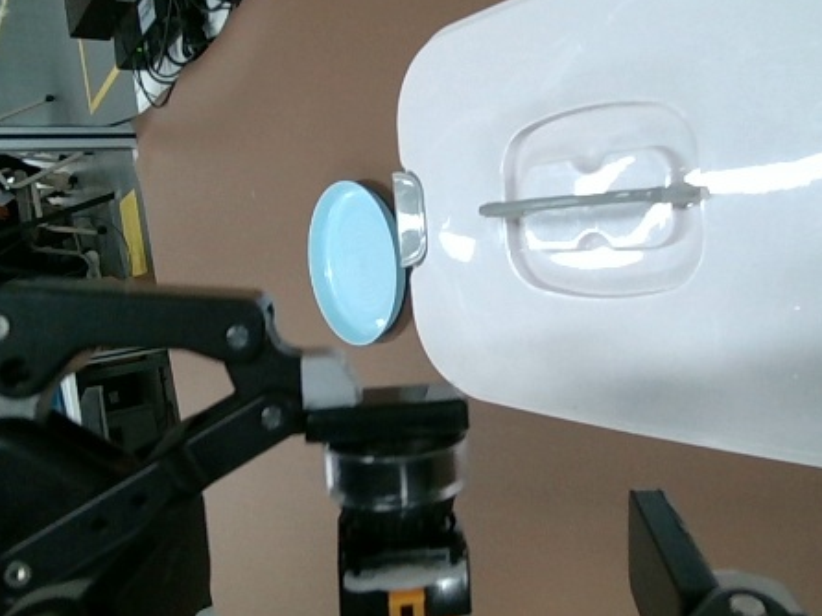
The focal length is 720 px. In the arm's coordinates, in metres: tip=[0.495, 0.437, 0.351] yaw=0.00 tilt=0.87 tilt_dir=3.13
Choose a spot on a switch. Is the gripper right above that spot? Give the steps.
Switch: at (402, 537)
Spot straight below the gripper: (418, 502)
Gap right in the image: about 0.004 m
Gap up in the image: about -0.005 m
Image right, in the arm's axes = (cos(yaw), sin(yaw)) = (cos(0.00), sin(0.00)) = (1.000, 0.000)
Image up, in the arm's axes = (-sin(yaw), cos(yaw)) = (0.000, 1.000)
Move = gap right * image right + gap up * image up = 0.004 * (1.000, 0.000) + (-0.005) * (0.000, 1.000) = (0.004, -0.005) m
Target = tip + move = (0.495, 0.437) + (0.004, -0.005) = (0.499, 0.432) m
Length of the move = sqrt(0.004^2 + (-0.005)^2) = 0.006 m
Lined up (within 0.02 m)? 0.006 < 0.02, so yes
